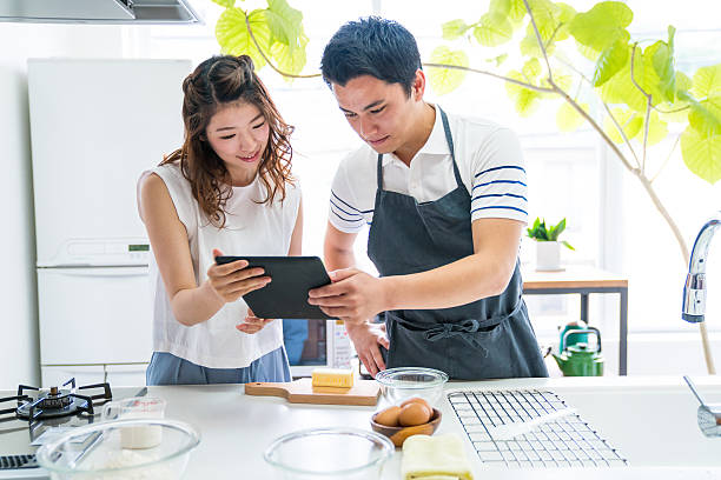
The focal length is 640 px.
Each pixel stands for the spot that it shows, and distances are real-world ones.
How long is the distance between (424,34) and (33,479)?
313cm

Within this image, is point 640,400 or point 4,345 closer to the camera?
point 640,400

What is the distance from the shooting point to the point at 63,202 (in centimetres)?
272

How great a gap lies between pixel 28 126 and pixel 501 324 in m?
2.35

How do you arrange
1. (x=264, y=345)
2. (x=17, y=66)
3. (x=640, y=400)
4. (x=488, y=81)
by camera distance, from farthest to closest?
1. (x=488, y=81)
2. (x=17, y=66)
3. (x=264, y=345)
4. (x=640, y=400)

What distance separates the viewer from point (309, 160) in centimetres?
358

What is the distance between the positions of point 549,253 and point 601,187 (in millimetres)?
858

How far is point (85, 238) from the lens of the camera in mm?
2736

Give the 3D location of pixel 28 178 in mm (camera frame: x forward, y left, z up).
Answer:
(2793, 1443, 269)

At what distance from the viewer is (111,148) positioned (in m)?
2.74

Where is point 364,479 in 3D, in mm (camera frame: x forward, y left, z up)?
(718, -5, -268)

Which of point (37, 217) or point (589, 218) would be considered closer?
point (37, 217)

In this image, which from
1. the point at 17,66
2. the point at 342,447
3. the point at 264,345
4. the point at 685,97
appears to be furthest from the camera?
the point at 17,66

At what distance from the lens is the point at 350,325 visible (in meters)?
1.48

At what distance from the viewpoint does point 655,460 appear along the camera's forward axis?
1173mm

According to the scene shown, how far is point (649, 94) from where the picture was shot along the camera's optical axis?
225cm

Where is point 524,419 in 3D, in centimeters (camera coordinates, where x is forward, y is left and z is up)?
(107, -27, -30)

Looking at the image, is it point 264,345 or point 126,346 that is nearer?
point 264,345

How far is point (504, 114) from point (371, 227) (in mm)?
2288

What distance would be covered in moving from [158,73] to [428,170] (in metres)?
1.78

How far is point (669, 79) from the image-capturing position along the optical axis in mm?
2113

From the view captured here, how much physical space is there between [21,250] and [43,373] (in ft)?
1.78

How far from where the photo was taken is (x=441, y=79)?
9.07ft
